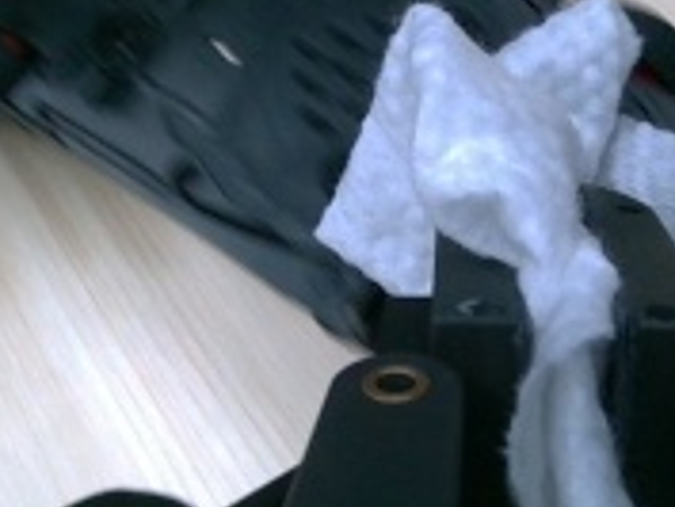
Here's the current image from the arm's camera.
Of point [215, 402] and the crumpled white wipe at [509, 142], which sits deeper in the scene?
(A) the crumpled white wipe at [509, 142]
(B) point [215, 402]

B

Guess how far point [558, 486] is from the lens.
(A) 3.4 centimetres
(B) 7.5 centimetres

B

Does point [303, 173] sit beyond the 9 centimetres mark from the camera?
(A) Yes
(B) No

A

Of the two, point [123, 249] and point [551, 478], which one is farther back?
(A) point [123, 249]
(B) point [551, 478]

A

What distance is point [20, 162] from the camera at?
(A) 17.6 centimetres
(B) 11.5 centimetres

A

